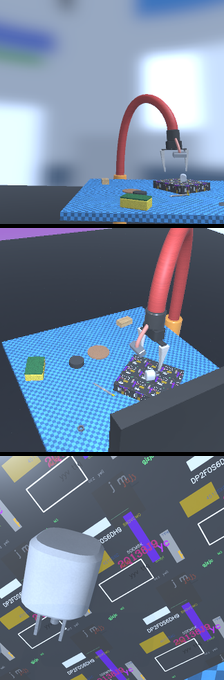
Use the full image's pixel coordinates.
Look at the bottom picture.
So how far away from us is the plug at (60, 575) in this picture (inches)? 4 in.
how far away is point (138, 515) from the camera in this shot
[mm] 126 mm.
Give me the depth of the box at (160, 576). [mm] 137 mm.
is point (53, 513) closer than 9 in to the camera Yes.
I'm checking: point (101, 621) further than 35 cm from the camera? No.
